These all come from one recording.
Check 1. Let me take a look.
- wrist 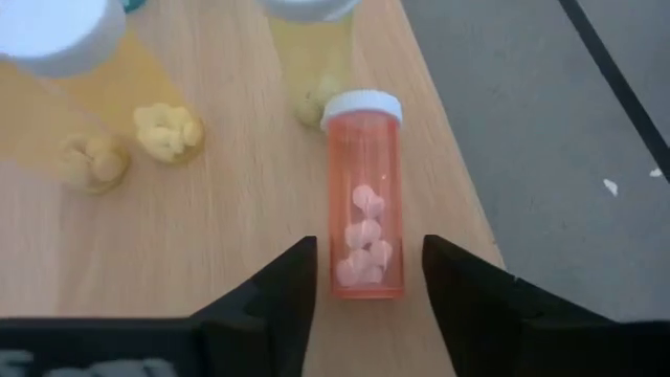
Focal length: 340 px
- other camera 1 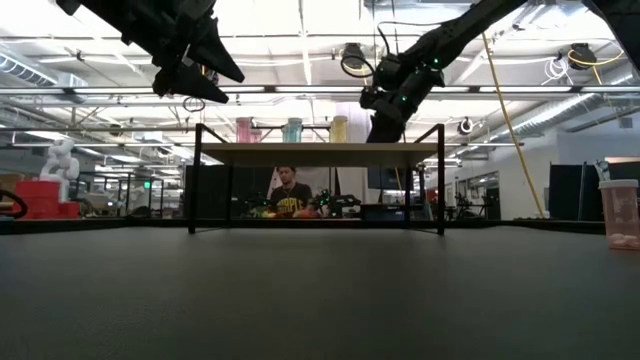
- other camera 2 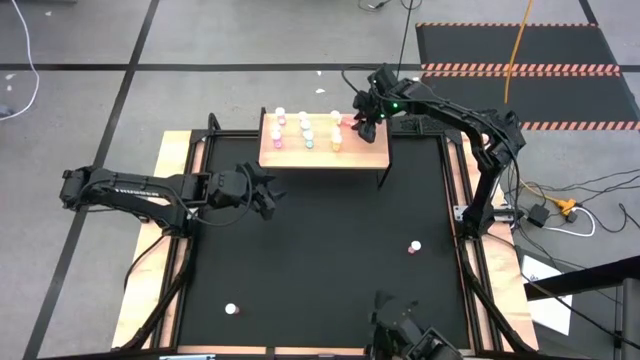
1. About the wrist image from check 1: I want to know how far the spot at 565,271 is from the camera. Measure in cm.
Roughly 106.2 centimeters.
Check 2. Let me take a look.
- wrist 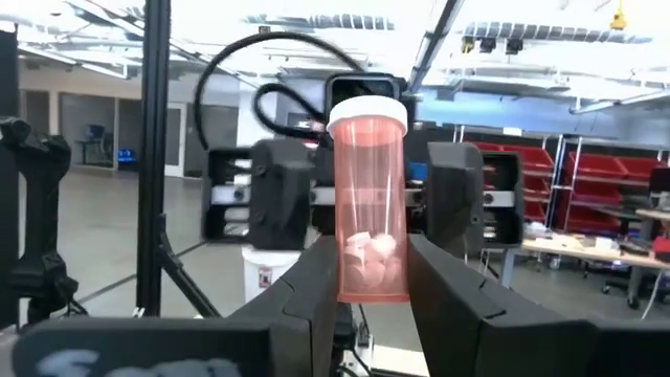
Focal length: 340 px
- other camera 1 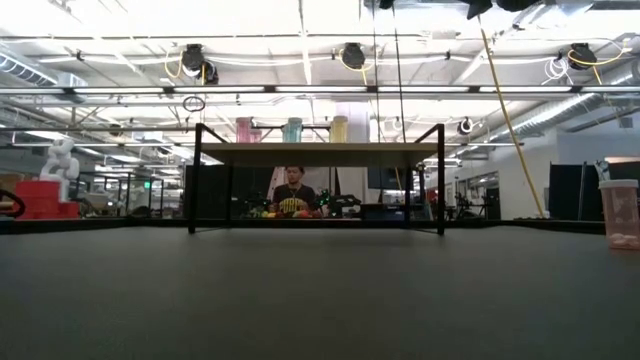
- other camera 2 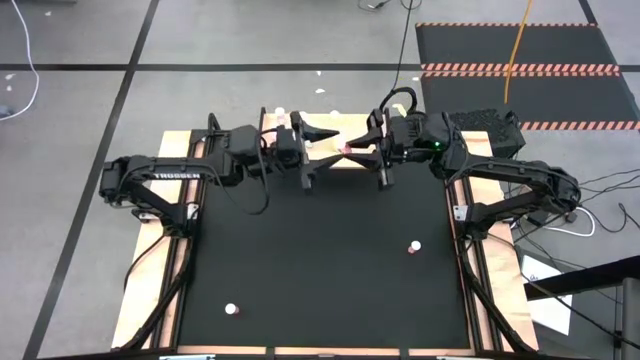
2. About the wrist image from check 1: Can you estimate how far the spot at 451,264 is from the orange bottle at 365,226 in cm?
They're about 3.1 centimeters apart.
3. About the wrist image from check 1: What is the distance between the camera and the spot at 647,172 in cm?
Estimated at 116.3 centimeters.
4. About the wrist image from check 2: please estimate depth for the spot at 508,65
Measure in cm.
Roughly 421.3 centimeters.
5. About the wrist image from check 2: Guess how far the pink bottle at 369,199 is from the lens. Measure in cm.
Maybe 10.1 centimeters.
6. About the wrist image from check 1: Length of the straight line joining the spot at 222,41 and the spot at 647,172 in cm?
Close to 151.8 centimeters.
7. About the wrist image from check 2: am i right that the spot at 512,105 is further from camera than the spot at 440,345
yes
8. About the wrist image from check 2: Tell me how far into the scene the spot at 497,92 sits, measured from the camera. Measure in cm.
Its depth is about 447.9 centimeters.
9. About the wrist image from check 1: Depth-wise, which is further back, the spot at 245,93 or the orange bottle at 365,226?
The spot at 245,93, I'd say.
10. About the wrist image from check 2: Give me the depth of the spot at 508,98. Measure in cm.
Approximately 445.9 centimeters.
